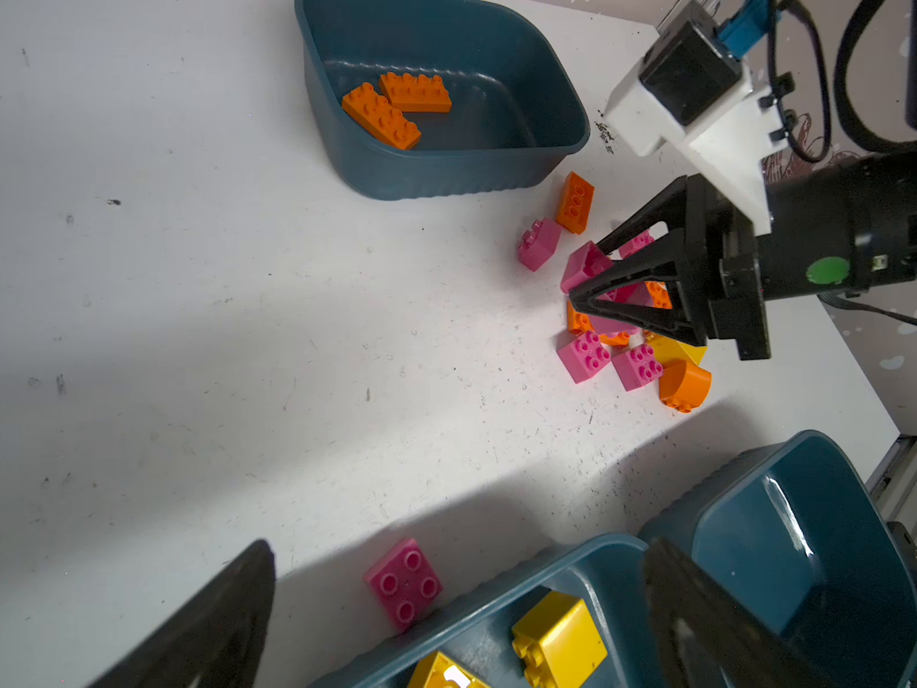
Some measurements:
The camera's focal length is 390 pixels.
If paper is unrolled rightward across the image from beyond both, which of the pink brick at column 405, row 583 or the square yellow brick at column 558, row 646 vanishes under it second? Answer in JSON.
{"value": "the square yellow brick"}
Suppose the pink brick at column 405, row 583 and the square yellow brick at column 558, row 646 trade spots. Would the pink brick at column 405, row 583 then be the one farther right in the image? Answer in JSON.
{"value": "yes"}
